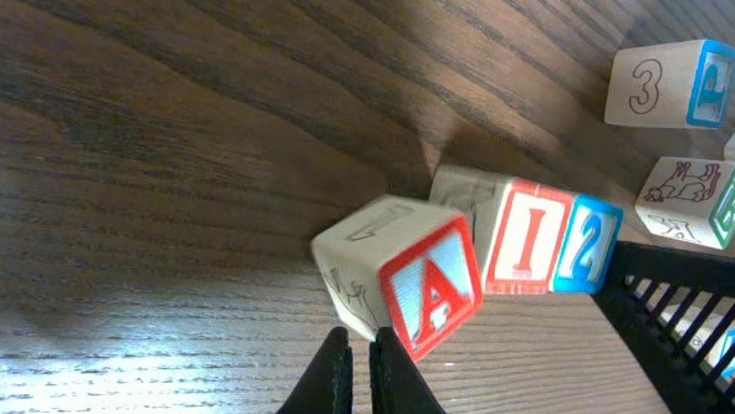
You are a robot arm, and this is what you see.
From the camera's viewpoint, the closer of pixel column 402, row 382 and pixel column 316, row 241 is pixel column 402, row 382.
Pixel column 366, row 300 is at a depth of 3.8 inches.
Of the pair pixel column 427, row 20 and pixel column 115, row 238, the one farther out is pixel column 427, row 20.
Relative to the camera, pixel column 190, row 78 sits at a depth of 3.5 inches.
